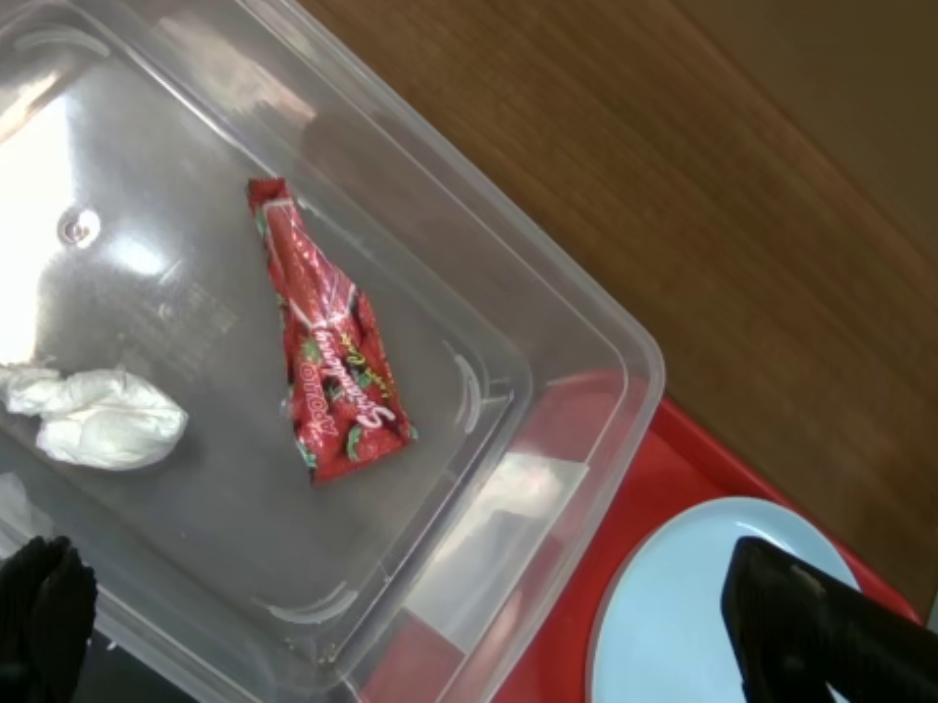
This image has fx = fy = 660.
the red wrapper distance (gripper tips) ... 204 millimeters
gripper tip distance to the white tissue ... 194 millimeters
